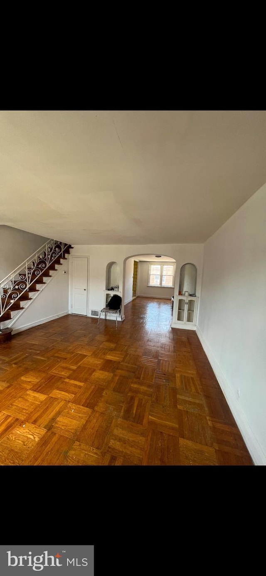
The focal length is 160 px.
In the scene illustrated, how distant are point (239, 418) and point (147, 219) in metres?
2.64

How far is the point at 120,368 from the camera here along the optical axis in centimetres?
252

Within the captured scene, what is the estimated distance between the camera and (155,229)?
122 inches

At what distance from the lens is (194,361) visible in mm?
2828

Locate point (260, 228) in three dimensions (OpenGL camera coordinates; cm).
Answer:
(116, 54, -149)

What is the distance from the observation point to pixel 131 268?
7.09 m

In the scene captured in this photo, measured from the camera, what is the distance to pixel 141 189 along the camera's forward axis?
1.66 m

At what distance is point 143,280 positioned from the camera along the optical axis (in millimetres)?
9148

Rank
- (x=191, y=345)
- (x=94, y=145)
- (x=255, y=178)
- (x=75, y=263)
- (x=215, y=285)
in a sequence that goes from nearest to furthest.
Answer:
1. (x=94, y=145)
2. (x=255, y=178)
3. (x=215, y=285)
4. (x=191, y=345)
5. (x=75, y=263)

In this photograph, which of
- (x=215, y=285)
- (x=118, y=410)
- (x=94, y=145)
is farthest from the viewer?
(x=215, y=285)

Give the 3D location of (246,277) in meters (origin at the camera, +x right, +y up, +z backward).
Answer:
(1.17, 0.11, -1.70)

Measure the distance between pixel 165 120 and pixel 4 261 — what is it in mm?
4990

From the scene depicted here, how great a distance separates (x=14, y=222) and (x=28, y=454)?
3.52 m

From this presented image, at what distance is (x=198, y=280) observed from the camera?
426cm

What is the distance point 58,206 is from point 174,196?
5.00ft

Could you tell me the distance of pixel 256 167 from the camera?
126 cm

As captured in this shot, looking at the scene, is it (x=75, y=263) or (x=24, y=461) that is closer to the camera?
(x=24, y=461)

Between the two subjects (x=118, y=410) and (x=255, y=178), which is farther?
(x=118, y=410)

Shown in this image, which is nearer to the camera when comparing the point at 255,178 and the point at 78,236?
the point at 255,178

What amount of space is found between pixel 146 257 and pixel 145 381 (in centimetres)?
619

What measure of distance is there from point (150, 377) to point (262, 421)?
1.32m

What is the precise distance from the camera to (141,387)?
6.95ft

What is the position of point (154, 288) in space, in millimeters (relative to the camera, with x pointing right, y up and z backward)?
(1174, -23, -8992)
